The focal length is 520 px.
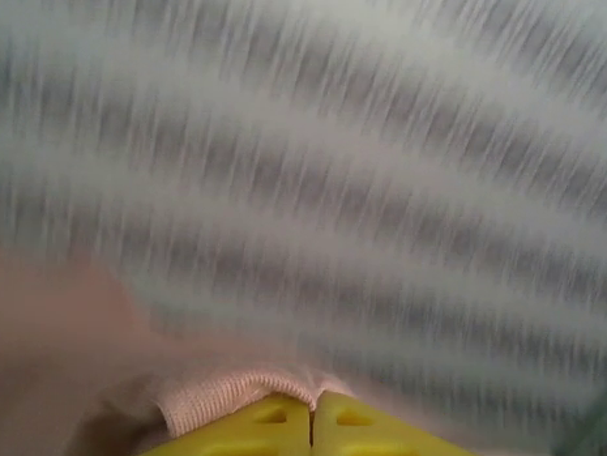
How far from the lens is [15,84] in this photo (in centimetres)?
52.2

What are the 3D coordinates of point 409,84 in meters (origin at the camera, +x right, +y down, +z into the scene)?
(0.124, -0.168, 0.600)

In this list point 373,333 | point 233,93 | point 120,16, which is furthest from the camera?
point 373,333

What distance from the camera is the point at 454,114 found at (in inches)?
24.74

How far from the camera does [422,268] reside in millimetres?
728

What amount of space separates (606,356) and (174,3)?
88.9 centimetres

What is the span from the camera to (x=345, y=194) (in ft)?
2.13

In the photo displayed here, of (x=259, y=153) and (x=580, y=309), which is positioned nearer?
(x=259, y=153)

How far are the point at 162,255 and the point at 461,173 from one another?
39.7cm

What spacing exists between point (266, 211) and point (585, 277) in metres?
0.52

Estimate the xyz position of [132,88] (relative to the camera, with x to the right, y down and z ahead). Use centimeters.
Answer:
(-18.1, -14.8, 54.5)

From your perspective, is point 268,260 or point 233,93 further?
point 268,260

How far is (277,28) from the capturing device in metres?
0.55

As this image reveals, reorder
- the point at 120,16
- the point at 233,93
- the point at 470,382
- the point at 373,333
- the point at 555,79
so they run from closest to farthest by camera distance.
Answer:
1. the point at 120,16
2. the point at 233,93
3. the point at 555,79
4. the point at 373,333
5. the point at 470,382

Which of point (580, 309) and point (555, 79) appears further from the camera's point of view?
point (580, 309)

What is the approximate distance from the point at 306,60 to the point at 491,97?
237mm

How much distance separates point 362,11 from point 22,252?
47.7 centimetres

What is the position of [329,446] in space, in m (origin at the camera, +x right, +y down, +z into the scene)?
(0.004, 0.030, 0.071)

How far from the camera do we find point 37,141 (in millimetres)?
552

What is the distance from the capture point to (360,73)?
58.4 centimetres

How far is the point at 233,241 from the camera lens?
2.139 ft

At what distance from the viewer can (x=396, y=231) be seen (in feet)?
2.27

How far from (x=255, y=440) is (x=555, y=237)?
77.4 cm
